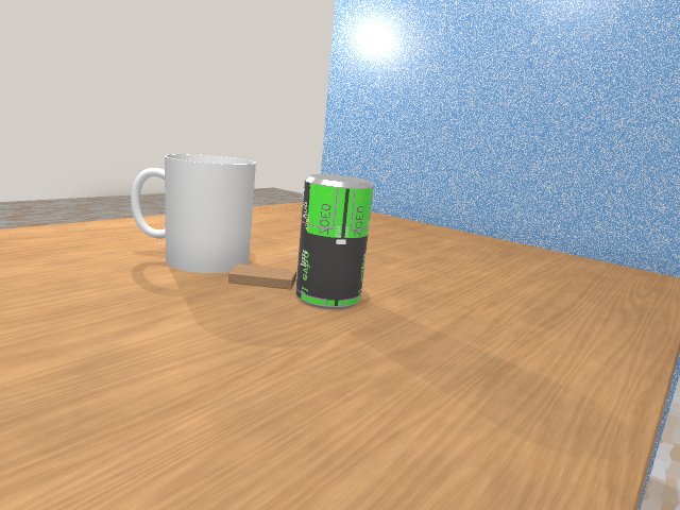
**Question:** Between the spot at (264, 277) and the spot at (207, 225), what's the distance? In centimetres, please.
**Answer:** 8.5

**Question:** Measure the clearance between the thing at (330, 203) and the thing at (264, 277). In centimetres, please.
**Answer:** 1.0

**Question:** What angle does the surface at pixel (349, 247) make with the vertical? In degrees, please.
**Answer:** 0

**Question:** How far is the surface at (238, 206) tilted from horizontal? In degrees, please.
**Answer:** 89

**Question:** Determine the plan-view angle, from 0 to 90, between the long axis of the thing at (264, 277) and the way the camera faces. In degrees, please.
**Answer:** 89

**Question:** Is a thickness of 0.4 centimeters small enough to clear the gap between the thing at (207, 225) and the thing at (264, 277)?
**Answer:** yes

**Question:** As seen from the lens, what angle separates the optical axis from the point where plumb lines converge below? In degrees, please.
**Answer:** 76

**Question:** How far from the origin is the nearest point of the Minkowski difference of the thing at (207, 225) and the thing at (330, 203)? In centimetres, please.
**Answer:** 9.1

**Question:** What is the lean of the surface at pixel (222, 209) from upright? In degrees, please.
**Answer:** 1

